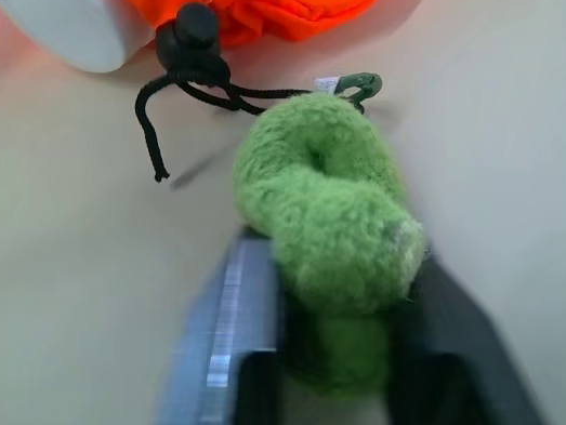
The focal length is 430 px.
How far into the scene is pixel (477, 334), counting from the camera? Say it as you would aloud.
Six centimetres.
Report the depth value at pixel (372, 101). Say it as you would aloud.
Twelve centimetres.
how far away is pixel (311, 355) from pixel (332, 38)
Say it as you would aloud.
Ten centimetres.
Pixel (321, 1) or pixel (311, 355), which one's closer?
Pixel (311, 355).
